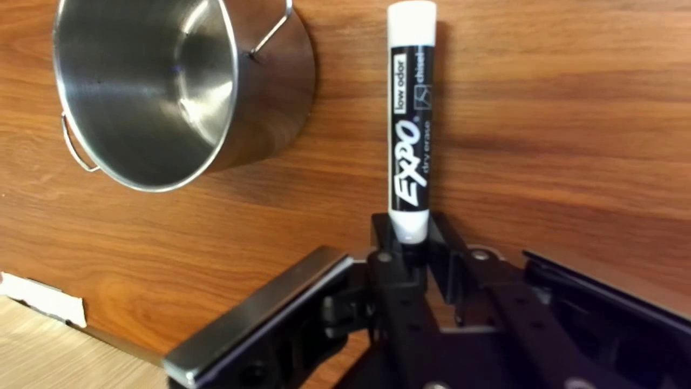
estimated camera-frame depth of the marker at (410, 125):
145 millimeters.
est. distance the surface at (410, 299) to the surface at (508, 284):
28 millimeters.
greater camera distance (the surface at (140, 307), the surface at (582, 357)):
The surface at (140, 307).
